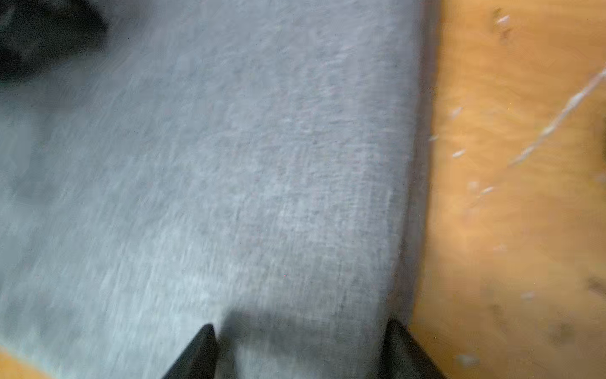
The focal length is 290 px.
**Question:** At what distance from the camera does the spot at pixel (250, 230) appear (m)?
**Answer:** 0.101 metres or so.

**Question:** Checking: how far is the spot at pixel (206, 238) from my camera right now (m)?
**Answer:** Roughly 0.105 metres.

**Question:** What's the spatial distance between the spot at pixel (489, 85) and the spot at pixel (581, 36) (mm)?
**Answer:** They're about 32 millimetres apart.

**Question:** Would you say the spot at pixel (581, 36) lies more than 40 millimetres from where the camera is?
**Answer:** yep

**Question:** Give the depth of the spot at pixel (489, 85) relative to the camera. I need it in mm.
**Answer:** About 113 millimetres.

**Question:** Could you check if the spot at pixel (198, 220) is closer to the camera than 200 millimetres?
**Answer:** yep

